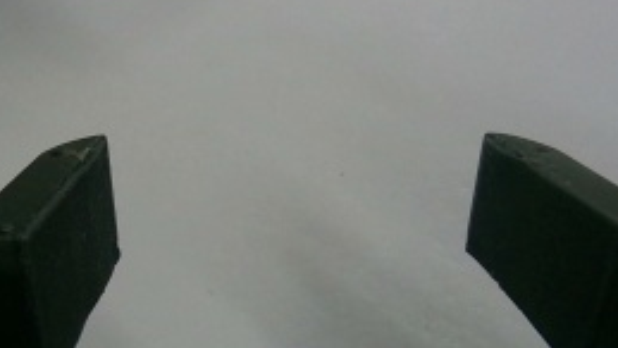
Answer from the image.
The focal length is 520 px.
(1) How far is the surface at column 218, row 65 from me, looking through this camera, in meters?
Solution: 0.222
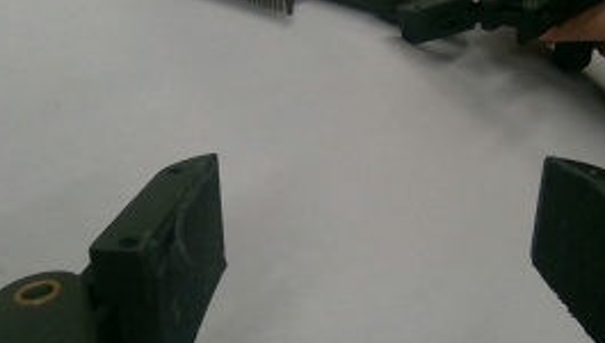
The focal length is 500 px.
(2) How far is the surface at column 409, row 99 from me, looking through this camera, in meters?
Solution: 0.251
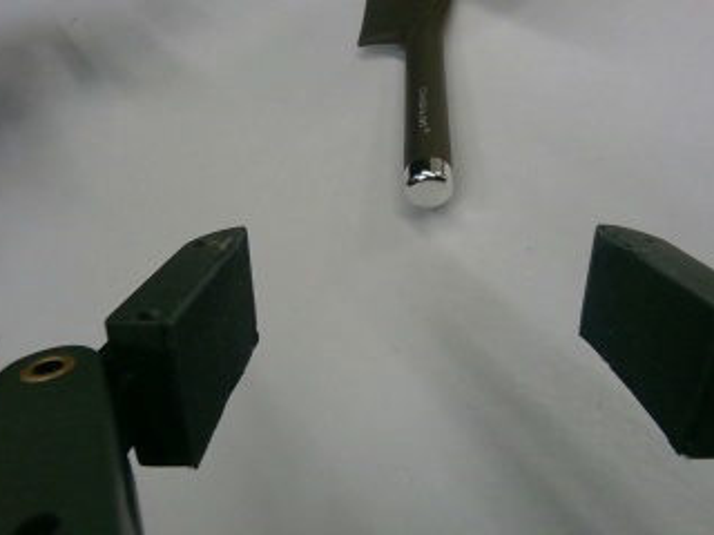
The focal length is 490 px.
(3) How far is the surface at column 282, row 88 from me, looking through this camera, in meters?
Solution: 0.261
